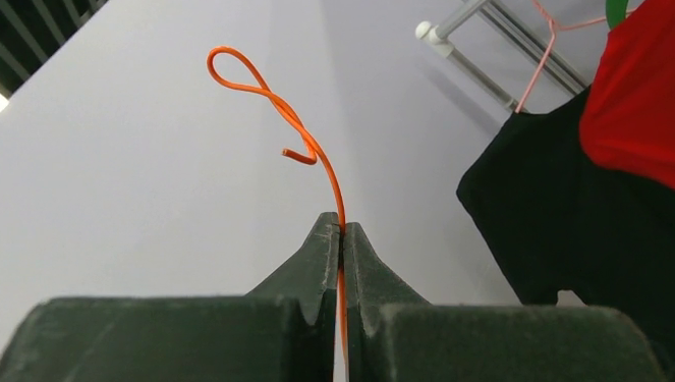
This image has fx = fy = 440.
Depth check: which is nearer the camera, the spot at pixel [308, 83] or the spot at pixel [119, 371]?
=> The spot at pixel [119, 371]
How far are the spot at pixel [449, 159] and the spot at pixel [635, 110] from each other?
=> 28.1 centimeters
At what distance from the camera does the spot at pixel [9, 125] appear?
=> 53.2 centimeters
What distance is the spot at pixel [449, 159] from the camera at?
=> 72.8 centimeters
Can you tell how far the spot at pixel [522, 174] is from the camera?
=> 55.4 centimeters
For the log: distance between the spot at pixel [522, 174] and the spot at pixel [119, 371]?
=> 58.0 centimeters
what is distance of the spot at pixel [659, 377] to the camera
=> 3.2 centimeters
